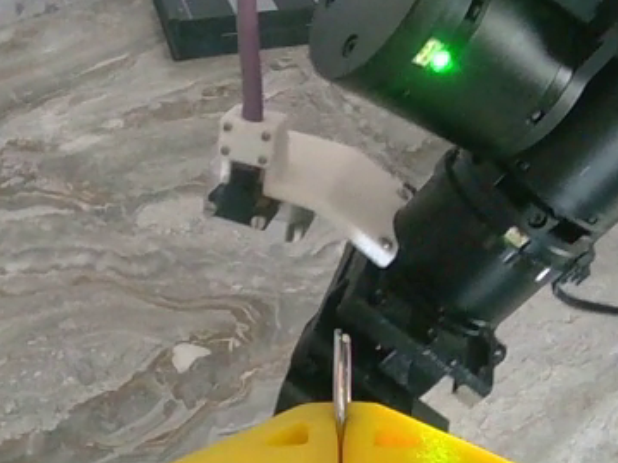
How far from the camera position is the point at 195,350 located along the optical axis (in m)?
0.40

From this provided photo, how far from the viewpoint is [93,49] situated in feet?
2.04

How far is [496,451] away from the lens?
0.36 m

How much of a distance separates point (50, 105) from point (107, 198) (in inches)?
5.16

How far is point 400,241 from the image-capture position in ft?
0.77

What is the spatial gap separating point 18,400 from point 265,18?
0.39 meters

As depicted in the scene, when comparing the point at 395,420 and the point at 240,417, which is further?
the point at 240,417

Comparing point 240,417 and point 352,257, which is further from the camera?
point 240,417

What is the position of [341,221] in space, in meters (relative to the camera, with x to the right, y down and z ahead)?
(0.012, -0.004, 0.238)

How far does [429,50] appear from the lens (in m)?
0.16

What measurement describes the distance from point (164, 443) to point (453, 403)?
15.8 centimetres

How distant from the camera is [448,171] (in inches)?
8.86

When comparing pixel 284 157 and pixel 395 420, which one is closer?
pixel 395 420

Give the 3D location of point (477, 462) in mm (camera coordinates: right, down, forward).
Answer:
(18, 25, 74)

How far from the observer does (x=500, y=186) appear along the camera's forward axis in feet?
0.70

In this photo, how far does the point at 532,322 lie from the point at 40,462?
292 mm

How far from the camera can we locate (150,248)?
45.3 cm

